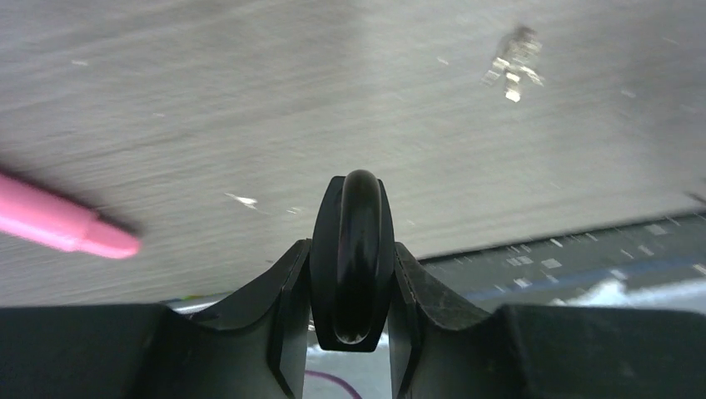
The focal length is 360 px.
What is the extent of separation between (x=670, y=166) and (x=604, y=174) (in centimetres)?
5.1

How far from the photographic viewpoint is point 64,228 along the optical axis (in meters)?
0.243

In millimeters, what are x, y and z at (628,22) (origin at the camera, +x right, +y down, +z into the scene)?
(155, -101, 200)

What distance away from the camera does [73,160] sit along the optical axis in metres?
0.239

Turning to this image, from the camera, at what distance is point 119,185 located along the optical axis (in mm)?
255

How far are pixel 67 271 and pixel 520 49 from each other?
1.291 feet

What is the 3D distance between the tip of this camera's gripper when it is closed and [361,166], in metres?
0.115

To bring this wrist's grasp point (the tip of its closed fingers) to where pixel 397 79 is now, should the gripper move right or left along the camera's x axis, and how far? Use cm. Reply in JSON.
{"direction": "right", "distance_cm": 3.0}

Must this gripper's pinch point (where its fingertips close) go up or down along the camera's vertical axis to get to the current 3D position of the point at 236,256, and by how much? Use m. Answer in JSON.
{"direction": "down", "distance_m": 0.030}

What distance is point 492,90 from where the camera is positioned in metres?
0.223

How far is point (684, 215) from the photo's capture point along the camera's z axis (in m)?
0.310

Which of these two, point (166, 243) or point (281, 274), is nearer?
point (281, 274)

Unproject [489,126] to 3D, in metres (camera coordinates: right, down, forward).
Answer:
(0.092, -0.049, 0.240)

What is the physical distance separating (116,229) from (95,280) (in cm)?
9.4

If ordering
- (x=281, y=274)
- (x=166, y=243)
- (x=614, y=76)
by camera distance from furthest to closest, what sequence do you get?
1. (x=166, y=243)
2. (x=614, y=76)
3. (x=281, y=274)

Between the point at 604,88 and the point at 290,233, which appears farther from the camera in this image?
the point at 290,233

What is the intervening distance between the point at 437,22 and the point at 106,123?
0.682ft

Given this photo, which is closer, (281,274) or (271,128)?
(281,274)

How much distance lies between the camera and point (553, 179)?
0.900ft

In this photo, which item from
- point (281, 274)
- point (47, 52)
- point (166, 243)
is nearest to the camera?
point (281, 274)

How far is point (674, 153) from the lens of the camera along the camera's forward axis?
0.867 ft

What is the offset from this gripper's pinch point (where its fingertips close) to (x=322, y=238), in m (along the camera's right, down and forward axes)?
(-0.006, -0.006, -0.036)

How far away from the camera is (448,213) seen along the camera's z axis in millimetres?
292

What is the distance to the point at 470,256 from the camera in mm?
330

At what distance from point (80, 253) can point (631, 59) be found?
425 mm

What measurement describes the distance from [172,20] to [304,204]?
144 mm

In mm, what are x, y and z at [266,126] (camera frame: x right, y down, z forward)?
(-55, -47, 231)
